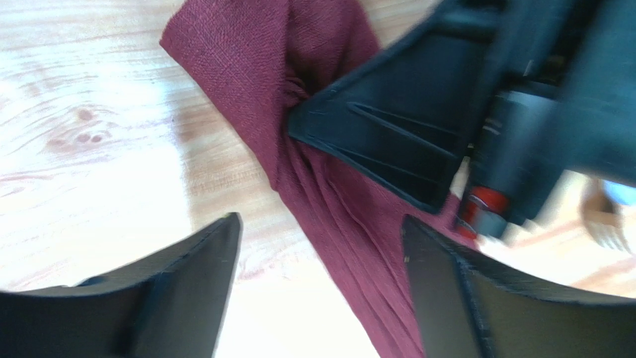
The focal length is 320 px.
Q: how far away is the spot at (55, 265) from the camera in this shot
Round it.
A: In this image, the depth of the spot at (55, 265) is roughly 6 in.
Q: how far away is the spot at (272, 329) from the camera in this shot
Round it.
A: In this image, the depth of the spot at (272, 329) is roughly 8 in.
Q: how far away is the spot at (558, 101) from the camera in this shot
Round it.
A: In this image, the depth of the spot at (558, 101) is roughly 3 in.
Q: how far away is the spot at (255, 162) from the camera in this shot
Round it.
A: In this image, the depth of the spot at (255, 162) is roughly 7 in.
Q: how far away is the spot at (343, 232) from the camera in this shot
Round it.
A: In this image, the depth of the spot at (343, 232) is roughly 8 in.
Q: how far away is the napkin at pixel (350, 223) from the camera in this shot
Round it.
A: In this image, the depth of the napkin at pixel (350, 223) is roughly 8 in.
